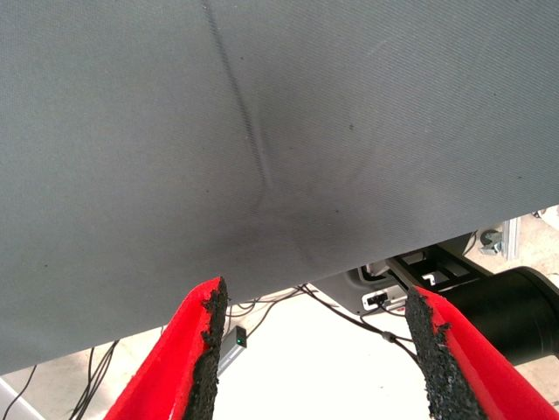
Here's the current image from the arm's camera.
**Question:** Checking: how far is the surface at (169,381) from my camera right now?
**Answer:** 64 mm

**Question:** Please estimate how far the surface at (431,42) lies from the surface at (500,20).
**Answer:** 32 mm

**Question:** How far away from the viewer does the surface at (252,61) sit?
**Answer:** 143 mm

**Question:** Distance from the surface at (169,381) to the surface at (158,106)?
**Answer:** 118 mm

